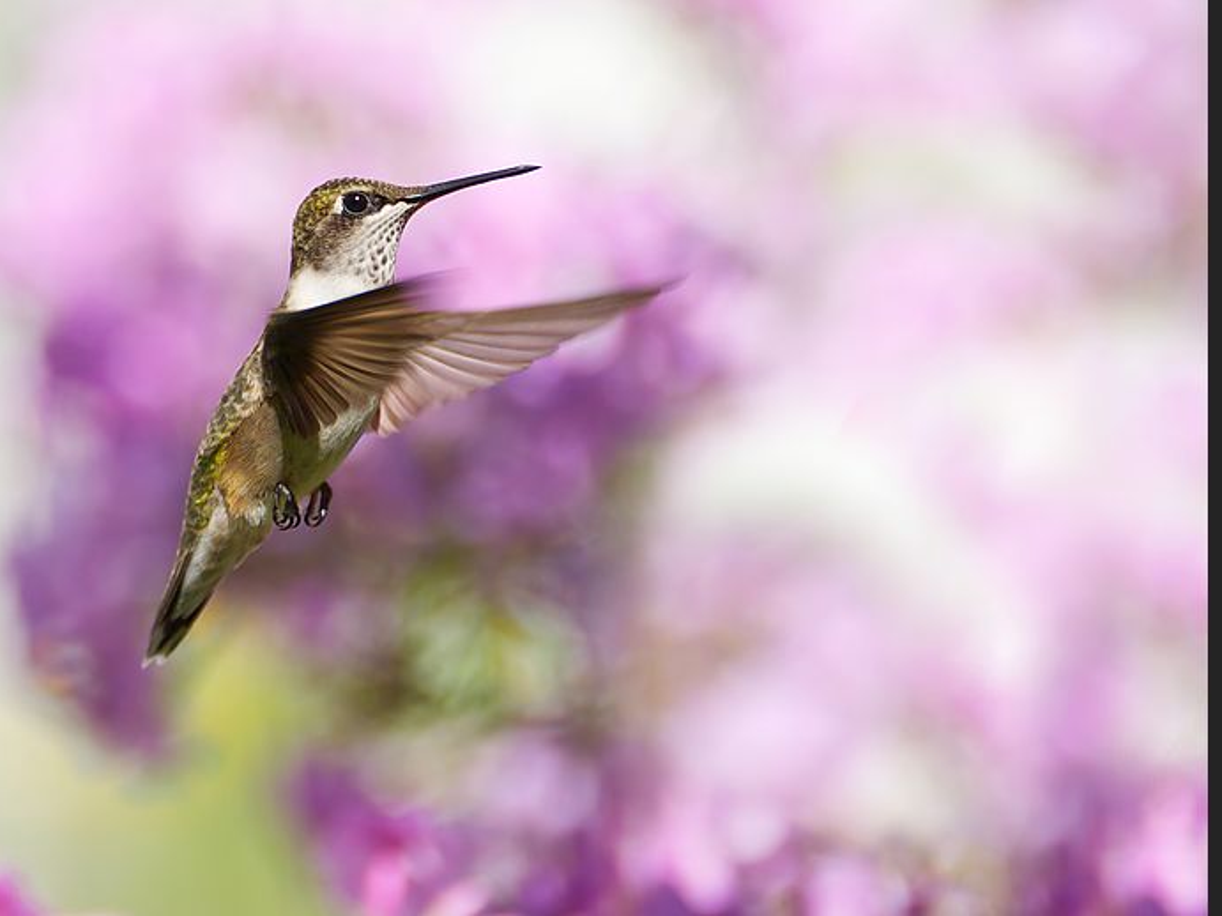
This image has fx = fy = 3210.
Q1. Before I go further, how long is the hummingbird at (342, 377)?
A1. 3.1 inches.

